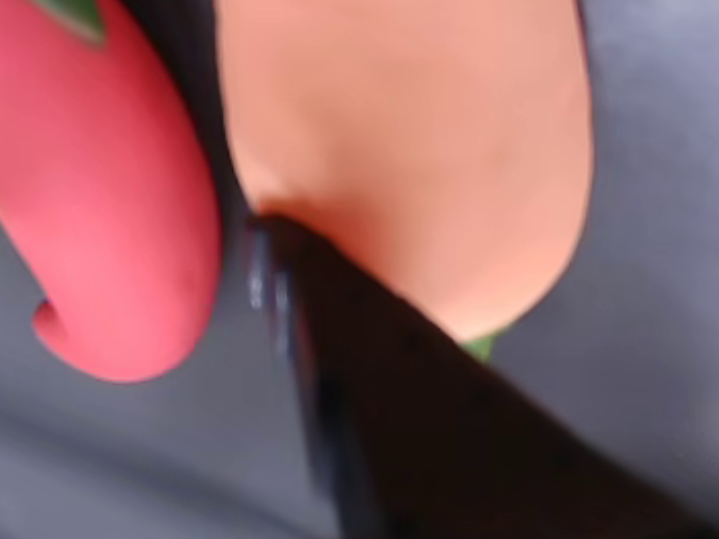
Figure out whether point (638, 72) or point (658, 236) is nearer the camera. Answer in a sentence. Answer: Of point (658, 236) and point (638, 72), nearest the camera position is point (638, 72).
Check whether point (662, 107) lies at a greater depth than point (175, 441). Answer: no
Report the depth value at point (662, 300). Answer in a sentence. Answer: From where the picture was taken, point (662, 300) is about 15.5 centimetres away.
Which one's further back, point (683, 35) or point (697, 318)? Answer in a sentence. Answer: Between point (697, 318) and point (683, 35), the one that lies farther from the camera is point (697, 318).
